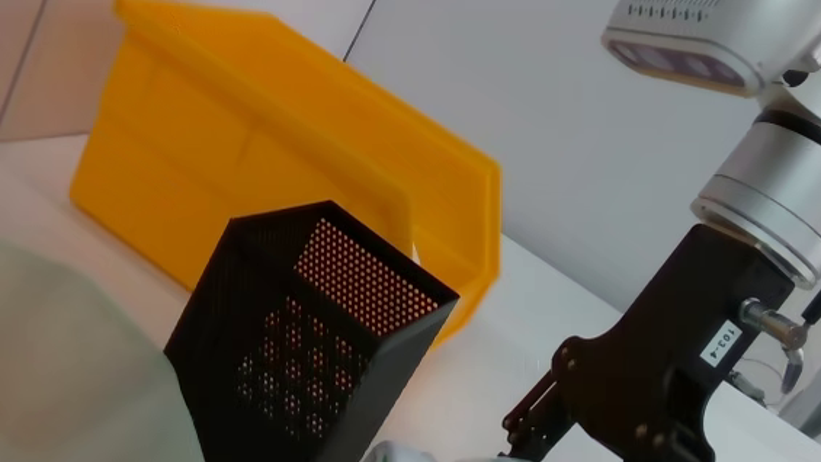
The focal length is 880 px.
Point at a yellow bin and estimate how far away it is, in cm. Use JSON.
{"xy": [230, 118], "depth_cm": 43.2}
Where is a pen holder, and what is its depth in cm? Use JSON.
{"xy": [308, 324], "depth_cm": 30.4}
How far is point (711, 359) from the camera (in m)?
0.346
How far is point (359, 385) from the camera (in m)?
0.303
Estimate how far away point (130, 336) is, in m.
0.330
